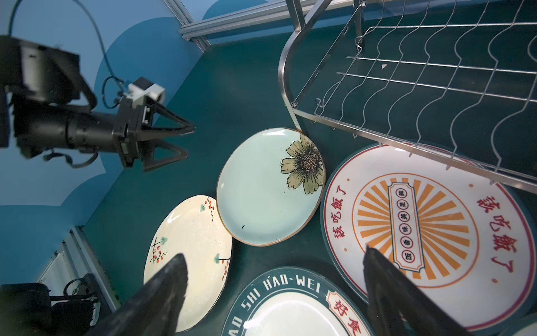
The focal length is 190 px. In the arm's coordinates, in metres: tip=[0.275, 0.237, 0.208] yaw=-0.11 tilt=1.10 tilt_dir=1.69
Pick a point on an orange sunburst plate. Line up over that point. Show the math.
Orange sunburst plate: pixel (421, 221)
Where the gripper would land: (330, 275)
Gap right in the picture ≈ 0.117 m
Gap up in the picture ≈ 0.048 m
Picture right, in the arm's axes = (cos(yaw), sin(yaw)) = (cos(-0.11), sin(-0.11)) = (0.994, -0.110)
Picture up, in the arm's axes = (-sin(yaw), cos(yaw)) = (0.110, 0.994)
Move = gap right · picture right + gap up · picture up = 0.117 · (0.994, -0.110) + 0.048 · (0.110, 0.994) = (0.122, 0.035) m
New position = tip + move = (0.275, 0.237) + (0.122, 0.035) = (0.397, 0.272) m
Length of the move = √(0.122² + 0.035²) = 0.127 m
Already lined up (within 0.02 m)? 0.127 ≥ 0.02, so no
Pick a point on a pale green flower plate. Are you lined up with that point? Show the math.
Pale green flower plate: pixel (261, 192)
Where the gripper would land: (330, 275)
Gap right in the picture ≈ -0.097 m
Gap up in the picture ≈ 0.121 m
Picture right, in the arm's axes = (cos(yaw), sin(yaw)) = (cos(-0.11), sin(-0.11)) = (0.994, -0.110)
Picture up, in the arm's axes = (-sin(yaw), cos(yaw)) = (0.110, 0.994)
Move = gap right · picture right + gap up · picture up = -0.097 · (0.994, -0.110) + 0.121 · (0.110, 0.994) = (-0.083, 0.131) m
New position = tip + move = (0.275, 0.237) + (-0.083, 0.131) = (0.192, 0.368) m
Length of the move = √((-0.083)² + 0.131²) = 0.155 m
Lined up (within 0.02 m)? 0.155 ≥ 0.02, so no
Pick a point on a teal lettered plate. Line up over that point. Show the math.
Teal lettered plate: pixel (290, 311)
Where the gripper would land: (330, 275)
Gap right in the picture ≈ -0.055 m
Gap up in the picture ≈ -0.035 m
Picture right, in the arm's axes = (cos(yaw), sin(yaw)) = (cos(-0.11), sin(-0.11)) = (0.994, -0.110)
Picture up, in the arm's axes = (-sin(yaw), cos(yaw)) = (0.110, 0.994)
Move = gap right · picture right + gap up · picture up = -0.055 · (0.994, -0.110) + (-0.035) · (0.110, 0.994) = (-0.059, -0.029) m
New position = tip + move = (0.275, 0.237) + (-0.059, -0.029) = (0.216, 0.208) m
Length of the move = √((-0.059)² + (-0.029)²) = 0.066 m
Already lined up (within 0.02 m)? 0.066 ≥ 0.02, so no
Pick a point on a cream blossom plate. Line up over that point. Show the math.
Cream blossom plate: pixel (192, 255)
Where the gripper would land: (330, 275)
Gap right in the picture ≈ -0.240 m
Gap up in the picture ≈ 0.034 m
Picture right, in the arm's axes = (cos(yaw), sin(yaw)) = (cos(-0.11), sin(-0.11)) = (0.994, -0.110)
Picture up, in the arm's axes = (-sin(yaw), cos(yaw)) = (0.110, 0.994)
Move = gap right · picture right + gap up · picture up = -0.240 · (0.994, -0.110) + 0.034 · (0.110, 0.994) = (-0.235, 0.060) m
New position = tip + move = (0.275, 0.237) + (-0.235, 0.060) = (0.040, 0.297) m
Length of the move = √((-0.235)² + 0.060²) = 0.243 m
Already lined up (within 0.02 m)? 0.243 ≥ 0.02, so no
